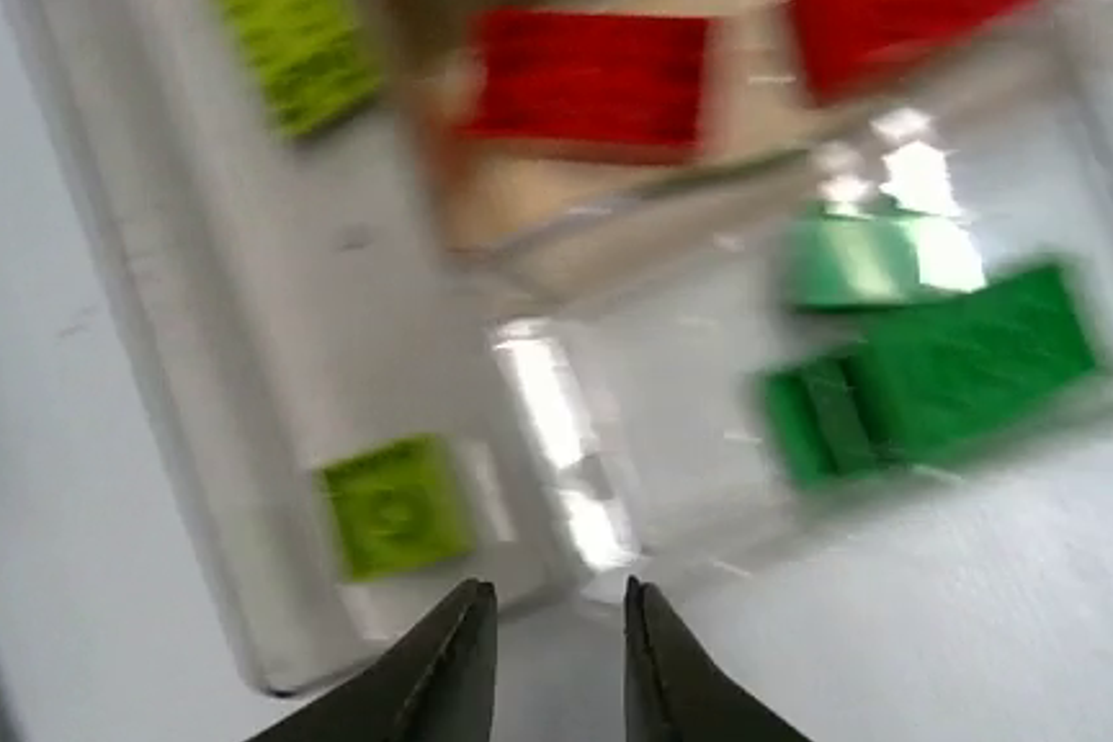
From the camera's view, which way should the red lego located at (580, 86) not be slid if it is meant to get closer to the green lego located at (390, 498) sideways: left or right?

right

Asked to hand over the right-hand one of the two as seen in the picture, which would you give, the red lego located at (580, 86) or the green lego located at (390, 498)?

the red lego

